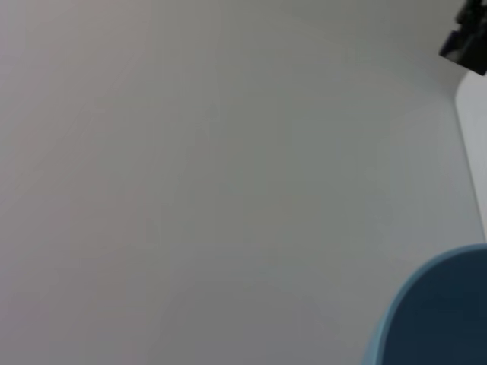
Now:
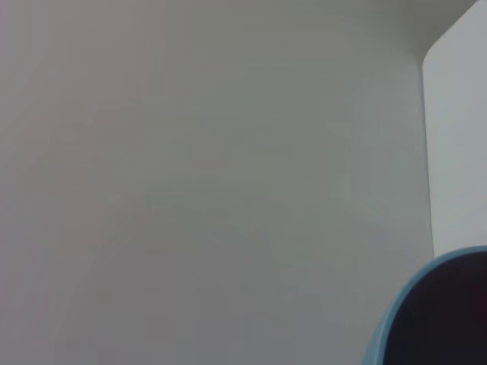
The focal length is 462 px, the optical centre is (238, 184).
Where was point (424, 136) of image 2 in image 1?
[469, 174]
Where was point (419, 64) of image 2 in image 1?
[449, 101]
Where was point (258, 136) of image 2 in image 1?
[295, 207]
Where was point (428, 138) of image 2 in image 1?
[473, 175]
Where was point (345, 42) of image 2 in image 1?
[368, 97]
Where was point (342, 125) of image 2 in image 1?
[378, 180]
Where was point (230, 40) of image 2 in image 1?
[254, 121]
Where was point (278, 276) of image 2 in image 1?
[336, 348]
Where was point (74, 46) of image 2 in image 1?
[116, 158]
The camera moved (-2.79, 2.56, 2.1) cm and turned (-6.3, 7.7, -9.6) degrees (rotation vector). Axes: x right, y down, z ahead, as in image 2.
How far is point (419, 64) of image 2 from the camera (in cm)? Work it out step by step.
In image 1: (449, 101)
Lens distortion: small
Without the rotation = (449, 101) rotated by (6.3, -7.7, 9.6) degrees = (396, 84)
Shift in x = 396 - 419 = -23 px
Pixels from centre = 396 - 238 = 158 px
Depth = (focal length · move right - pixels from centre · move ahead) / shift = (462 · (-2.79) - 158 · 2.1) / (-23) = (-1288.98 - 331.8) / (-23) = -1620.78 / (-23) = 70.5 cm
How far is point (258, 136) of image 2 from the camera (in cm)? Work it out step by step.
In image 1: (295, 207)
Lens distortion: small
Without the rotation = (295, 207) rotated by (6.3, -7.7, 9.6) degrees = (232, 160)
Shift in x = 232 - 258 = -26 px
Pixels from centre = 232 - 238 = -6 px
Depth = (focal length · move right - pixels from centre · move ahead) / shift = (462 · (-2.79) - (-6) · 2.1) / (-26) = (-1288.98 - (-12.6)) / (-26) = -1276.38 / (-26) = 49.1 cm
